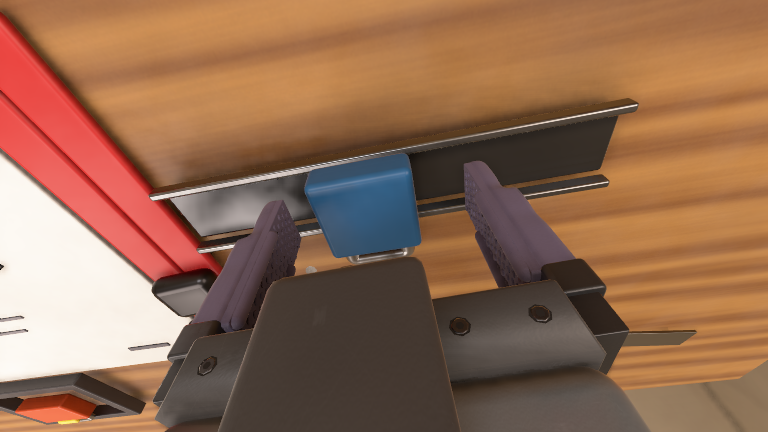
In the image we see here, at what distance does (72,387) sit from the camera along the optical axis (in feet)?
1.214

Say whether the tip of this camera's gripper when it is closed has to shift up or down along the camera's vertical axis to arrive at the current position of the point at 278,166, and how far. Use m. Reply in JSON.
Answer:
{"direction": "up", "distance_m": 0.024}

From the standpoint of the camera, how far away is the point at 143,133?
18.4 centimetres

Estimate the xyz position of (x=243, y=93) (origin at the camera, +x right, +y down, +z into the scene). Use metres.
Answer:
(-0.082, -0.072, 0.171)

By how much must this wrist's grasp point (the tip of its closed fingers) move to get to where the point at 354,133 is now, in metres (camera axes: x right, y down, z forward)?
(-0.015, -0.047, 0.031)

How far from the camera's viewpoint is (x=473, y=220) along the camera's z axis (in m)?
0.145

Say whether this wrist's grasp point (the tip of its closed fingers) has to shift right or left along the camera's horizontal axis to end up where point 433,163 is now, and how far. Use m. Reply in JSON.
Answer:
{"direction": "right", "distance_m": 0.037}

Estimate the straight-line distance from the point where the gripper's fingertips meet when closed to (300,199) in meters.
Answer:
0.074

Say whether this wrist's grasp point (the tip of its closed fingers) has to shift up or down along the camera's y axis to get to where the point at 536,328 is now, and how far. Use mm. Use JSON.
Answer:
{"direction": "down", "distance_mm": 31}

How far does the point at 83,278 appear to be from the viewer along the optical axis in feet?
0.851

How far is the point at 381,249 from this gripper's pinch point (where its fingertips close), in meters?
0.041

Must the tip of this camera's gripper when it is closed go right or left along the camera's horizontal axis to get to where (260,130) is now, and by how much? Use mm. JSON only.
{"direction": "left", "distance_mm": 75}

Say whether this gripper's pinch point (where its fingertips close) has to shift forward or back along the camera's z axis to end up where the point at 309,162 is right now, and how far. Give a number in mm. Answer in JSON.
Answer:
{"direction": "forward", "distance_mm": 21}

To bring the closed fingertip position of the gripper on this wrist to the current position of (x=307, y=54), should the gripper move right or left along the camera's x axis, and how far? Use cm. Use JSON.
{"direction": "left", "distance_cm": 3.8}

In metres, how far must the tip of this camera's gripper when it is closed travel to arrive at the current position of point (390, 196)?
0.009

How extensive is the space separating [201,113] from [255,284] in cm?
12.9

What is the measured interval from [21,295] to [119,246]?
14.6 cm

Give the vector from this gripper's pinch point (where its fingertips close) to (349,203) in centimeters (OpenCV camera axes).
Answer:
(-1.5, 0.0, 0.5)

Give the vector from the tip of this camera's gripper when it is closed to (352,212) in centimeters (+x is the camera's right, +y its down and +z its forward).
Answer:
(-1.4, 0.5, 0.9)

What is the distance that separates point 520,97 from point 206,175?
21.5 centimetres
